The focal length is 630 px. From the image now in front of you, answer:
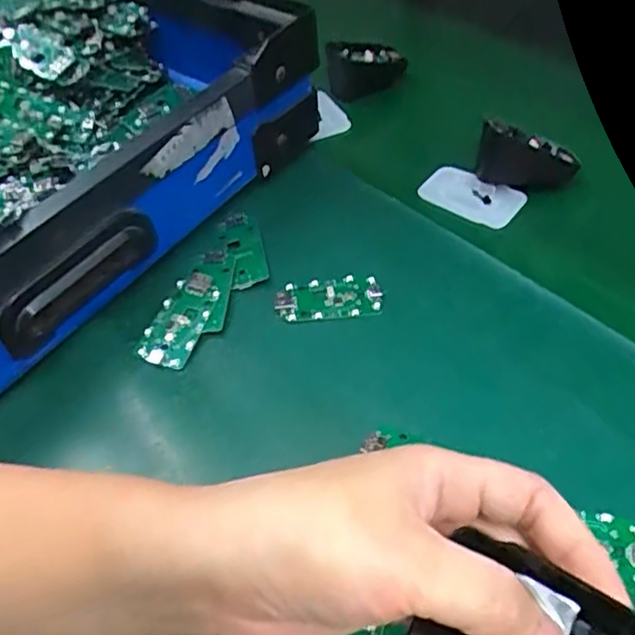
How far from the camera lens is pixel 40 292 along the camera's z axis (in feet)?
1.10

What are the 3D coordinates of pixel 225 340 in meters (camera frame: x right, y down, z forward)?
(-0.054, 0.014, 0.375)

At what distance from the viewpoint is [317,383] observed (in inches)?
14.01

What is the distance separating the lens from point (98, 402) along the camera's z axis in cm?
35.9

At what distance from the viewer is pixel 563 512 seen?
0.20 metres

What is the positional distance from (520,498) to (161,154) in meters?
0.27

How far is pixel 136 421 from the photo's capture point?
35.4cm

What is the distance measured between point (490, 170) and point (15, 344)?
32.7 centimetres

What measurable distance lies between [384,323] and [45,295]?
0.19 m

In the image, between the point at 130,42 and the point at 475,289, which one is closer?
the point at 475,289

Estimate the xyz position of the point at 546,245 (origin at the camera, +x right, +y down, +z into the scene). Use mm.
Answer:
(498, -156, 1373)

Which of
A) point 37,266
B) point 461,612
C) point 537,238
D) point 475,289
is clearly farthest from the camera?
point 537,238

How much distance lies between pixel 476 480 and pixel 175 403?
0.20 meters

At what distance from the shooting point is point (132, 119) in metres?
0.50

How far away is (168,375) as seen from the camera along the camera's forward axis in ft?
1.18

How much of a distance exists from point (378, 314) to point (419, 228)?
7.0cm

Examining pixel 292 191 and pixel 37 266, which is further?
pixel 292 191

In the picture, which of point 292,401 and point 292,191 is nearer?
point 292,401

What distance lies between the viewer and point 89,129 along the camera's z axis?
486 millimetres

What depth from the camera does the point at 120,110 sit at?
0.50 metres

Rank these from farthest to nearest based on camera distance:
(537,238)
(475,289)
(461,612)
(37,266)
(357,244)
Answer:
(537,238) → (357,244) → (475,289) → (37,266) → (461,612)

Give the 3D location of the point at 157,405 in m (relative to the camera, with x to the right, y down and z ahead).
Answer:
(-0.090, 0.049, 0.355)

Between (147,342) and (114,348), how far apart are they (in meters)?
0.02
